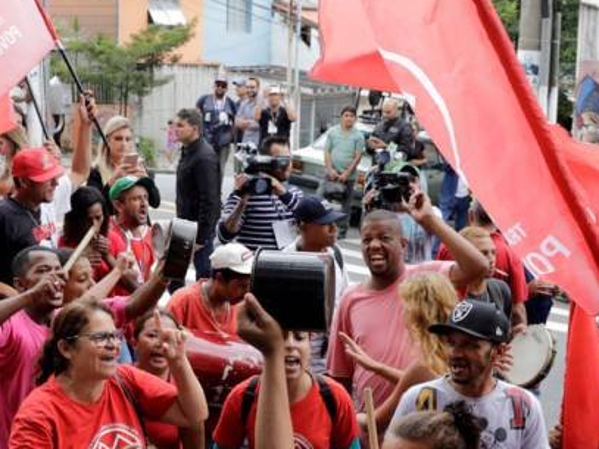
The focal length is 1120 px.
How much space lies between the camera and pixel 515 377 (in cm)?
583

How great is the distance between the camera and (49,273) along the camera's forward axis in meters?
5.05

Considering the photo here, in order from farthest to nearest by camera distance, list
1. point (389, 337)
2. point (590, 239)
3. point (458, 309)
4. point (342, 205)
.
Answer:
point (342, 205), point (389, 337), point (458, 309), point (590, 239)

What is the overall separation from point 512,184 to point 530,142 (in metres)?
0.15

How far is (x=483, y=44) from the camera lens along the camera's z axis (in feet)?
12.7

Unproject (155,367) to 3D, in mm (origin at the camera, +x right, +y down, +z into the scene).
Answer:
(-598, 594, 4616)

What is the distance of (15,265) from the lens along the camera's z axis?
5.17 metres

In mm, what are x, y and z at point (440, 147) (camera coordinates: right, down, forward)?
(487, -267, 4035)

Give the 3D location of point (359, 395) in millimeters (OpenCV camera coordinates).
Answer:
(287, 831, 5528)

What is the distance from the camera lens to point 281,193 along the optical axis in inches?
344

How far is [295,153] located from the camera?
17166 mm

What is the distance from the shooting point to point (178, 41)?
3018cm

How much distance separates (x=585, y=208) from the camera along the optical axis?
3.68 meters

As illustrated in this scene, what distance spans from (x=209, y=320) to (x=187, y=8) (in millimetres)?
33384

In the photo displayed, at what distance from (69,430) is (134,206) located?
119 inches

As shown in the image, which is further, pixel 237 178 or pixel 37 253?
pixel 237 178

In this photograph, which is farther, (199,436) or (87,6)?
(87,6)

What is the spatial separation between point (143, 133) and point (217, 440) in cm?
2651

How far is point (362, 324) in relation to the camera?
5548 mm

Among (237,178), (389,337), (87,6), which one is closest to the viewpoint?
(389,337)

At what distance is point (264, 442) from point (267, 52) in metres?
39.9

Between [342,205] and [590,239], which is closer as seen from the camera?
[590,239]

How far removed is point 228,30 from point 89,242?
34.9 metres
